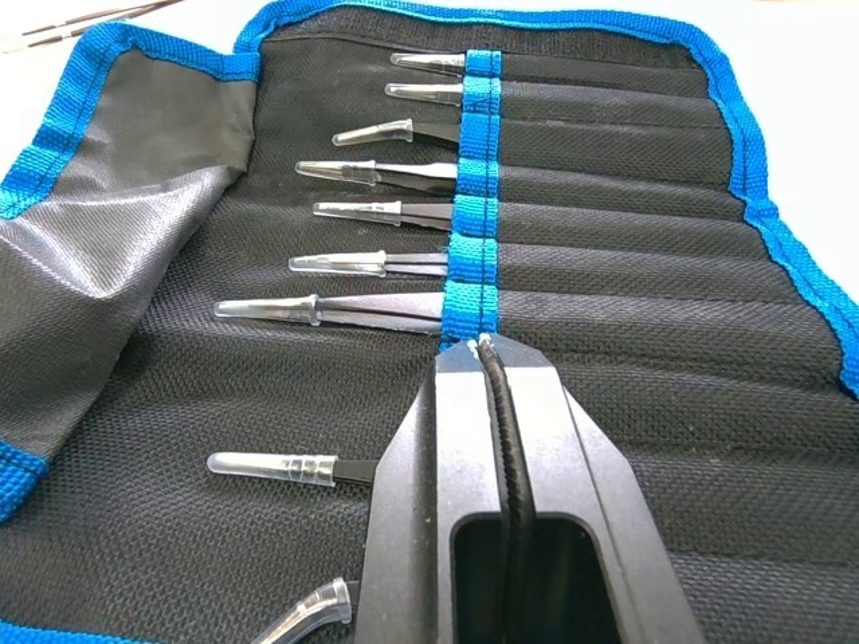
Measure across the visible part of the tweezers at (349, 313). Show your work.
True size ≈ 5.3 cm
Opposite edges: (215, 313), (440, 313)
Size in pixels = 440 - 215 = 225 px
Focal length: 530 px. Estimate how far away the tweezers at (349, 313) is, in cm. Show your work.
Depth = focal length × true size / size in pixels = 530 × 5.3 / 225 = 12.5 cm
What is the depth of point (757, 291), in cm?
12.4
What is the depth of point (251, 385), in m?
0.114
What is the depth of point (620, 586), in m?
0.053
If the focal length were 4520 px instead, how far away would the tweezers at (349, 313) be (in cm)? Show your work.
Depth = focal length × true size / size in pixels = 4520 × 5.3 / 225 = 106.5 cm
